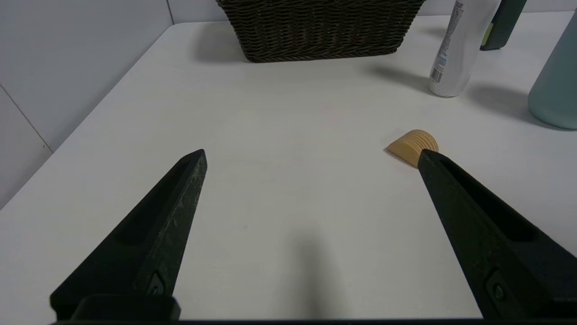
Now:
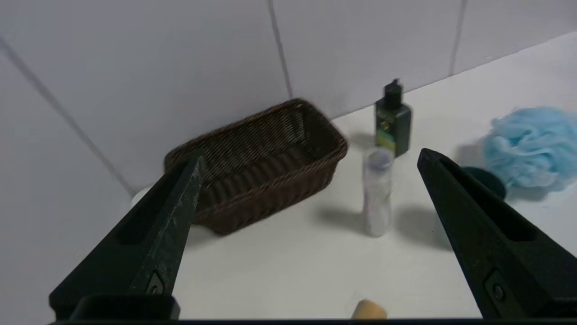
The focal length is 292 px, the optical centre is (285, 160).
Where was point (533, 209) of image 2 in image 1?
out of view
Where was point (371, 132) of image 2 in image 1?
hidden
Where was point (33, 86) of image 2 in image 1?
out of view
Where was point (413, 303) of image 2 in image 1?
[477, 156]
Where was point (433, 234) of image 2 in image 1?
[518, 109]
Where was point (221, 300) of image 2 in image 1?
[232, 104]
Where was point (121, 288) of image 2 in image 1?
on the gripper
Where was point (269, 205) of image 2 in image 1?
[320, 37]
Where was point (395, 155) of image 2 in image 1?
[485, 45]
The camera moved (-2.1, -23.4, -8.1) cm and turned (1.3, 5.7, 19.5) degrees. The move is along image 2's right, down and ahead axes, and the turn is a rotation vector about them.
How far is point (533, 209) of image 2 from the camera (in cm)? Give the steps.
Match in image 1: out of view, so can't triangulate
Depth by eye ≈ 42.5 cm
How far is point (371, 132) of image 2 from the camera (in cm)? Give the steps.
Match in image 1: hidden, so can't triangulate
Depth by eye ≈ 60.8 cm
